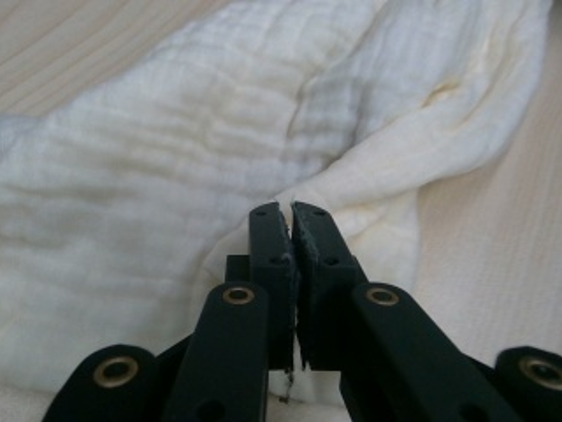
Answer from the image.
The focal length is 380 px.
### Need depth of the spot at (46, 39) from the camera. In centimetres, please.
14.8 cm

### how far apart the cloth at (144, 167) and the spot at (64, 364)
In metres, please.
0.060 m

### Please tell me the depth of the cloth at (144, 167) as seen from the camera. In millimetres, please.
116 mm

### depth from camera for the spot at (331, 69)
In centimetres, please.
12.3 cm

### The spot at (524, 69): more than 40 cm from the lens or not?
No

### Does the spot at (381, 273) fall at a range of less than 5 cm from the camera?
No

